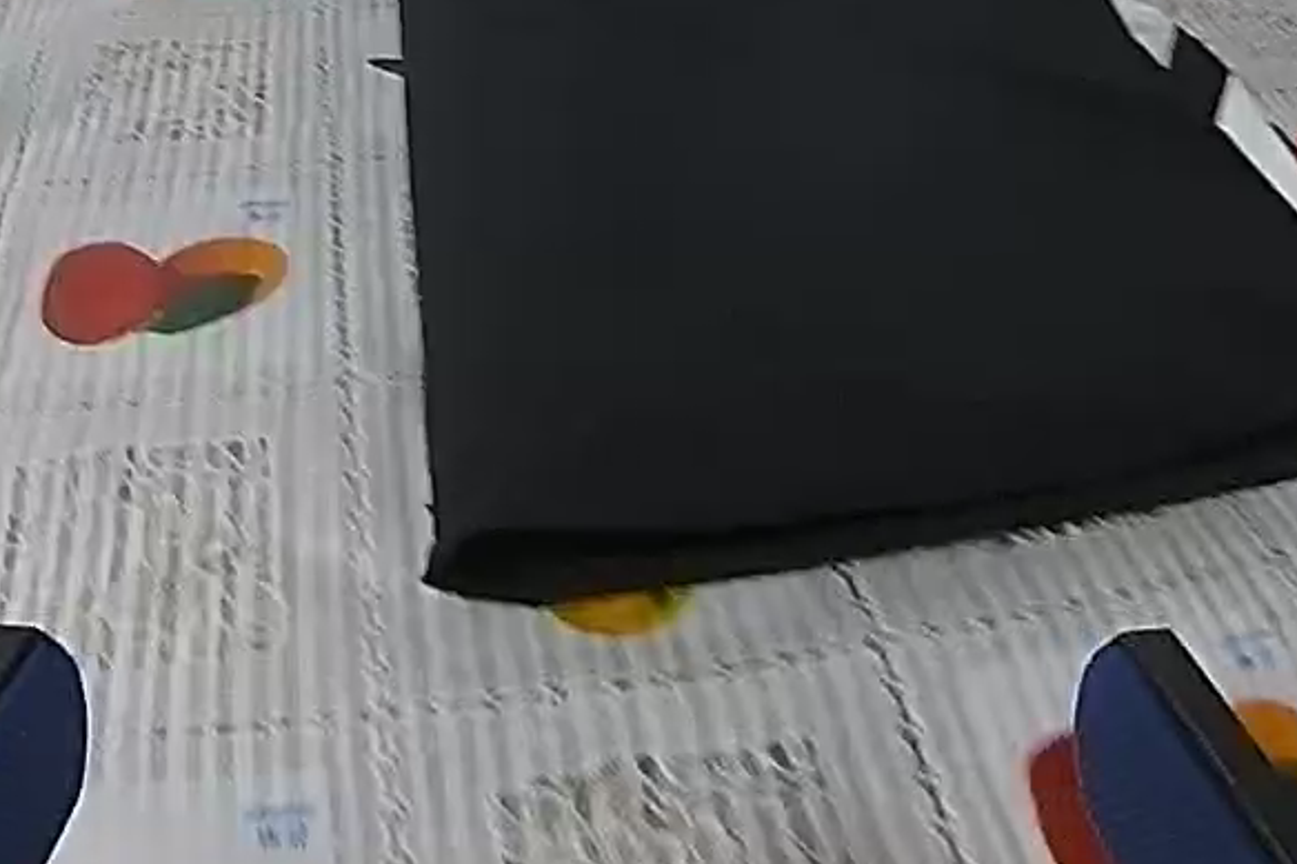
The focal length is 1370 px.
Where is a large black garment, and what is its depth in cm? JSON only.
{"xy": [818, 225], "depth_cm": 38.8}
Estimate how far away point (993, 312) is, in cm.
36.2
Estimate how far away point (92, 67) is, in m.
0.549
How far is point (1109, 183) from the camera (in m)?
0.394
